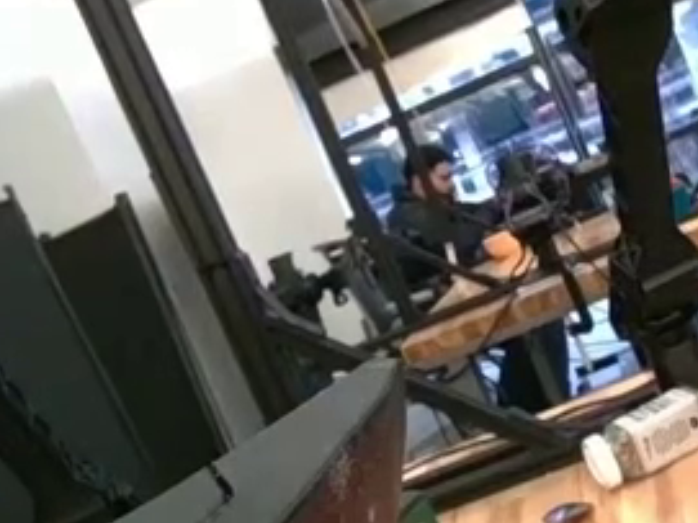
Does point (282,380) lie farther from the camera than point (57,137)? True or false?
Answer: false
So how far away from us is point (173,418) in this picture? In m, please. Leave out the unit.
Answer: 3.84
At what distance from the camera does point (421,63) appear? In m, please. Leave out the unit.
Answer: 4.03
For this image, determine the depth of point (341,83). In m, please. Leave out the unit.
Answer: 3.35
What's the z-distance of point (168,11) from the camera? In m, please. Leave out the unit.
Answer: 4.02
